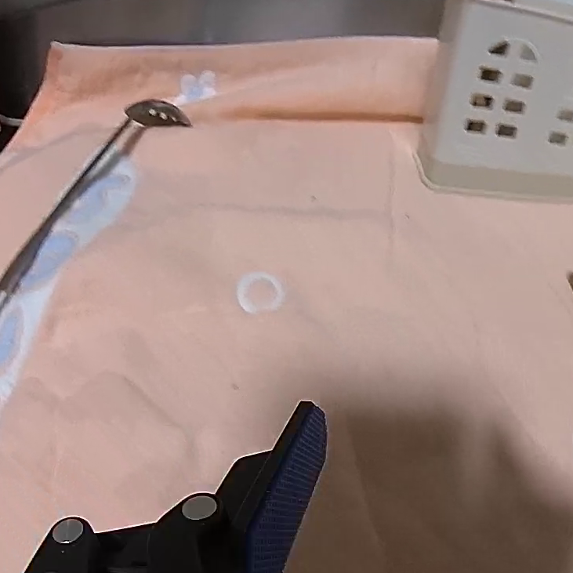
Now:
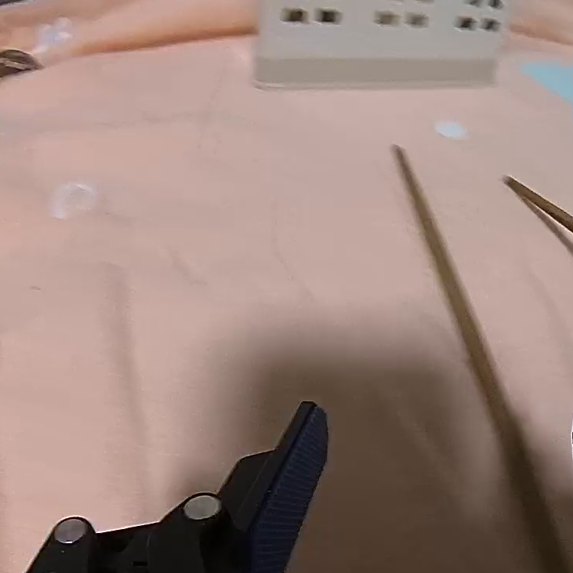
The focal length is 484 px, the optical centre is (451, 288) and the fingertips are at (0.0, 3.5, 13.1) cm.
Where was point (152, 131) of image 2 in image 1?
[334, 227]
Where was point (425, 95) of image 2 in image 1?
out of view
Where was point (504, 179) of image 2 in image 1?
out of view
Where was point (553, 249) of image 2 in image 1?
out of view
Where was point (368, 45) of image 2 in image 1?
[537, 160]
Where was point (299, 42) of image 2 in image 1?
[475, 151]
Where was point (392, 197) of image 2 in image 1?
out of view
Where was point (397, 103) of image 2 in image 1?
[558, 219]
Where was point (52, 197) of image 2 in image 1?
[236, 285]
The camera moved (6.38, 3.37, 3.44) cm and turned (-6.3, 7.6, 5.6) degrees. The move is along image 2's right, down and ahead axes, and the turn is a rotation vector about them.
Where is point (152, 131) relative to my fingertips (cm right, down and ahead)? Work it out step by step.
Match in image 1: (334, 227)
Lens distortion: too large to triangulate
Depth ≈ 23.6 cm
Right of the camera ≈ -17.8 cm
Down from the camera ≈ -9.3 cm
Offset = (right, down, depth) - fingertips = (-17.8, -9.3, 23.6) - (0.0, 3.5, 13.1) = (-17.8, -12.8, 10.5) cm
Would closing now pinch that exact spot? no
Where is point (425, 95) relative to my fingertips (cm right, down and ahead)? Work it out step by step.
Match in image 1: out of view, so can't triangulate
Depth ≈ 33.3 cm
Right of the camera ≈ -1.9 cm
Down from the camera ≈ -14.1 cm
Offset = (right, down, depth) - fingertips = (-1.9, -14.1, 33.3) - (0.0, 3.5, 13.1) = (-1.9, -17.6, 20.2) cm
Would closing now pinch that exact spot? no
